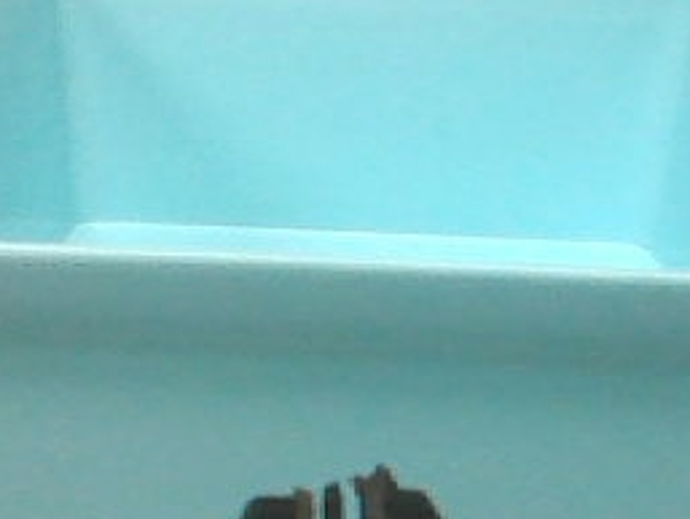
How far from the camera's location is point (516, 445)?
193mm

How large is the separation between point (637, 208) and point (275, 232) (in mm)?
136

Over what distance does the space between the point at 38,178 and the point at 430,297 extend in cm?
28.8

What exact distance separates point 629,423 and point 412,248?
30.2 cm

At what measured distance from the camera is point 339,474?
19.6 centimetres

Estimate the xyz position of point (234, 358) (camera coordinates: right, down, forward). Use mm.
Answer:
(-16, 14, 188)

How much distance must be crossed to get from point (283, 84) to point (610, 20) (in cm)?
12.0

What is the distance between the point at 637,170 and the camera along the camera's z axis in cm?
48.9

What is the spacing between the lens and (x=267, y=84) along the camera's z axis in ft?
1.589

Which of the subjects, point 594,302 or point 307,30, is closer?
point 594,302

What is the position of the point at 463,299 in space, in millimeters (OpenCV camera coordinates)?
(16, 6, 183)

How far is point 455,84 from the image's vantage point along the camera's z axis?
0.482 meters

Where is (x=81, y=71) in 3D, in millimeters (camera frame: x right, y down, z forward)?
(-96, -69, 482)

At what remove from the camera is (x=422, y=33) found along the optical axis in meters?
0.477

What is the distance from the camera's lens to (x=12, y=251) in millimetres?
184

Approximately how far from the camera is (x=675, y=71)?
0.472 metres

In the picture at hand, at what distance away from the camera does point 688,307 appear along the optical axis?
0.182 meters

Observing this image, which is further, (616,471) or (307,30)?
(307,30)

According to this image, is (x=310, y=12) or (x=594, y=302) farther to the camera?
(x=310, y=12)
